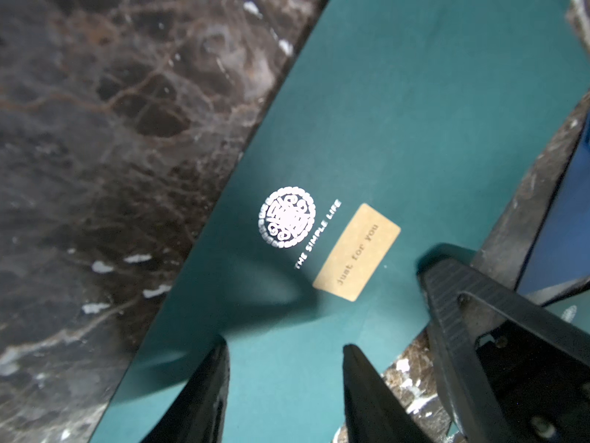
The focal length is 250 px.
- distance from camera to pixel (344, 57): 7.3 centimeters
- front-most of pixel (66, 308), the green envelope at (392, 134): pixel (66, 308)
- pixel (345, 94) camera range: 7.7 centimeters
